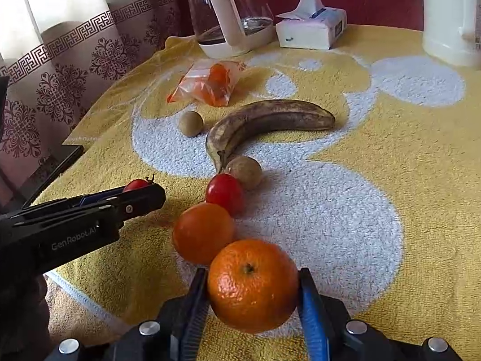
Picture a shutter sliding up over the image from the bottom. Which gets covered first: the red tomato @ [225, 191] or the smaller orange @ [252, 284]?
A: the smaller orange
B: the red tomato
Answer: A
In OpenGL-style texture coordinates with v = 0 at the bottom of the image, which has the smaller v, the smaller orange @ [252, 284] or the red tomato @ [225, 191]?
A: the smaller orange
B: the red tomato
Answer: A
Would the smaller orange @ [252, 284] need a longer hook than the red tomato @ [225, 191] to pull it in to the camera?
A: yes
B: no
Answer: B
